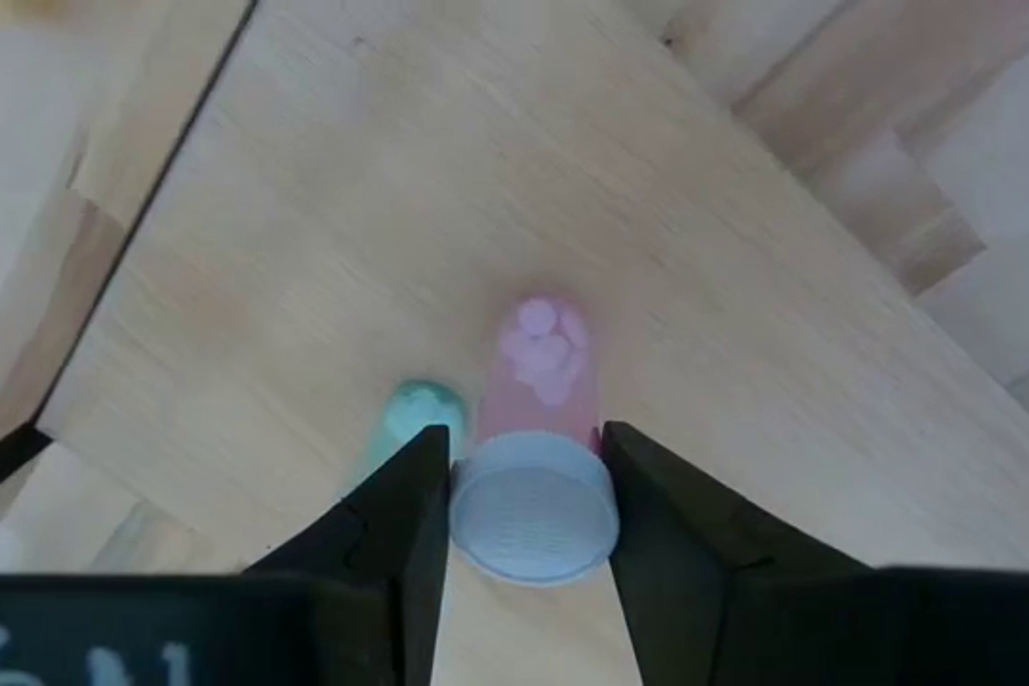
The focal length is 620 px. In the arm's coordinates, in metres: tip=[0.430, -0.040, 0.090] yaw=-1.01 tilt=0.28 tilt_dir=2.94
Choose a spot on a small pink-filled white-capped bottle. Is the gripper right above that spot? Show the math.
Small pink-filled white-capped bottle: at (532, 507)
Where the gripper would land: (517, 450)
Offset right in the picture ≈ 0.004 m
Offset up in the picture ≈ 0.007 m (measured in the arm's xy plane; from this camera angle, the point appears below the landing spot)
Picture right, in the arm's axes = (cos(yaw), sin(yaw)) = (cos(-1.01), sin(-1.01)) = (0.532, -0.847)
Picture up, in the arm's axes = (-sin(yaw), cos(yaw)) = (0.847, 0.532)
Move = offset right × picture right + offset up × picture up = 0.004 × (0.532, -0.847) + 0.007 × (0.847, 0.532) = (0.008, 0.000) m
New position = tip + move = (0.430, -0.040) + (0.008, 0.000) = (0.438, -0.040) m
Distance to move = √(0.008² + 0.000²) = 0.008 m
Lined up (within 0.02 m)? 0.008 < 0.02, so yes
